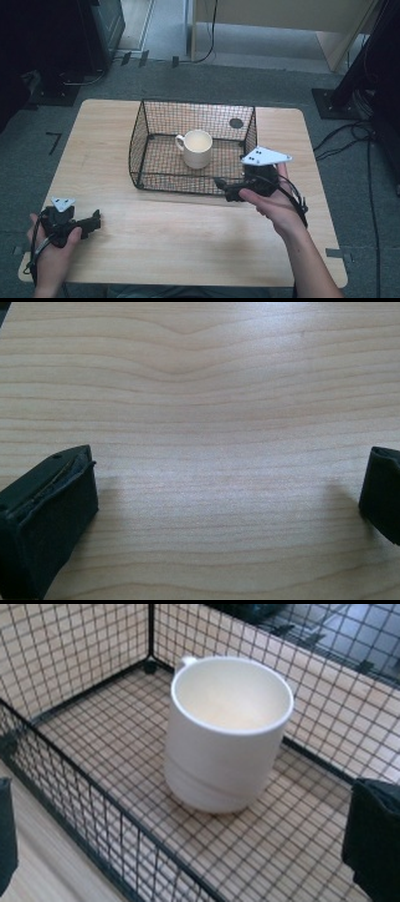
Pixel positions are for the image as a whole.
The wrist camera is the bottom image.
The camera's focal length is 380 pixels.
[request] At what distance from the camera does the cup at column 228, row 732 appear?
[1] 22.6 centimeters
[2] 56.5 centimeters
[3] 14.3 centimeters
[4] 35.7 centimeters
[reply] 1
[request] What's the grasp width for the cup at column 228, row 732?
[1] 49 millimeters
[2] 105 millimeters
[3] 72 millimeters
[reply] 3
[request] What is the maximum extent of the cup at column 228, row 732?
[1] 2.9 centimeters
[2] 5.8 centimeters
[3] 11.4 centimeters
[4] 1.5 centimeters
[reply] 3
